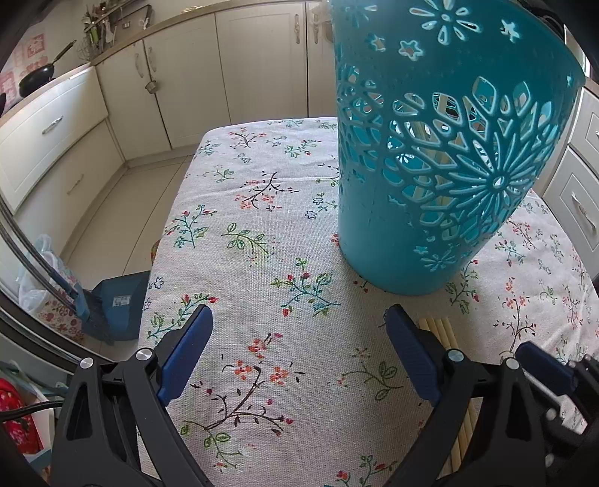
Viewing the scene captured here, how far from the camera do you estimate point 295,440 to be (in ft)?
0.273

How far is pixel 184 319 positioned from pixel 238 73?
1.021 meters

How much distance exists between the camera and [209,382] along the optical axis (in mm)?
103

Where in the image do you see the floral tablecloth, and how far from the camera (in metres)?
[262, 240], 0.166 metres

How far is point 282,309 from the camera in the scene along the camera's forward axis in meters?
0.133

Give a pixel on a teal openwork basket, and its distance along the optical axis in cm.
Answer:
(442, 157), 6.0 cm

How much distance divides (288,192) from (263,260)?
2.89 inches

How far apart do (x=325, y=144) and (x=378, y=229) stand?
0.186 m

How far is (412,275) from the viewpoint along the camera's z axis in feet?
0.378

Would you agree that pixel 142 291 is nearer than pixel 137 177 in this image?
Yes

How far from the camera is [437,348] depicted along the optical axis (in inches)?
2.76

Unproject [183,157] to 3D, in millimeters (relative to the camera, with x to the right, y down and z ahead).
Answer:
(-629, -471, 1089)

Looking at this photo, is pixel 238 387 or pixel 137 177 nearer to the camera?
pixel 238 387

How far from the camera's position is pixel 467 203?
0.067m

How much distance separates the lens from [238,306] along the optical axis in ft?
0.437

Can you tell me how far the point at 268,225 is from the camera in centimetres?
17.5

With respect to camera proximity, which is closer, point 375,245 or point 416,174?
point 416,174

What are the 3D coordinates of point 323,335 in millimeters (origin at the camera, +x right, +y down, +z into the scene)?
(14, 52, 122)

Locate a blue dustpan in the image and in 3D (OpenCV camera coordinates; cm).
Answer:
(116, 304), at (-56.7, 18.8, 53.7)

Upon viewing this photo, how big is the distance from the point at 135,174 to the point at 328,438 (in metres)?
1.443
